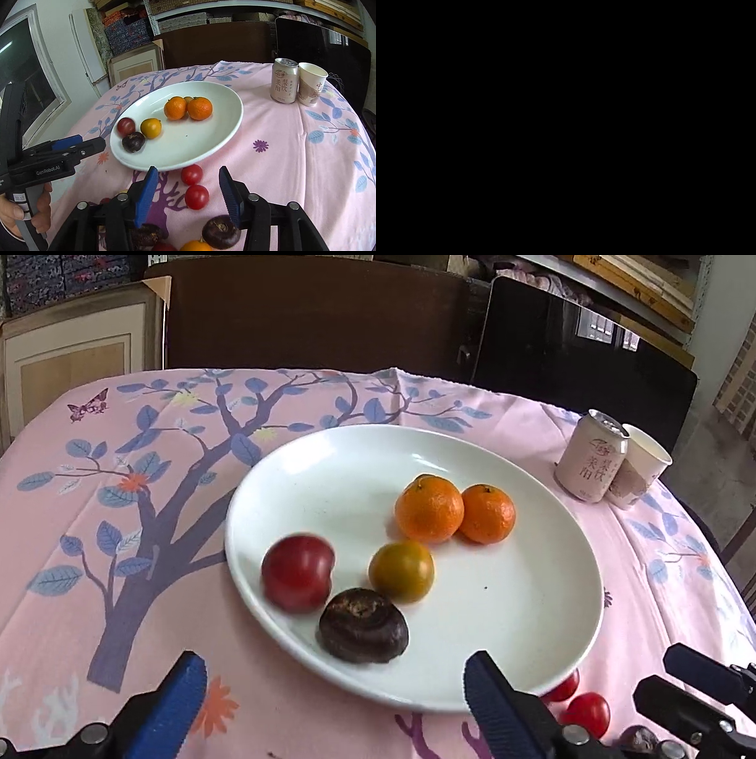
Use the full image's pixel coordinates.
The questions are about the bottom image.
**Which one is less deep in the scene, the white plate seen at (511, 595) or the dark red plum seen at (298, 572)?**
dark red plum

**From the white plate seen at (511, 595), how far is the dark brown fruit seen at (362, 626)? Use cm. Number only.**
11.9

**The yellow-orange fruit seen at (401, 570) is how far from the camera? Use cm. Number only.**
20.6

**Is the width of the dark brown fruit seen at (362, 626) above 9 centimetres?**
no

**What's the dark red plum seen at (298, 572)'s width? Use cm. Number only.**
3.6

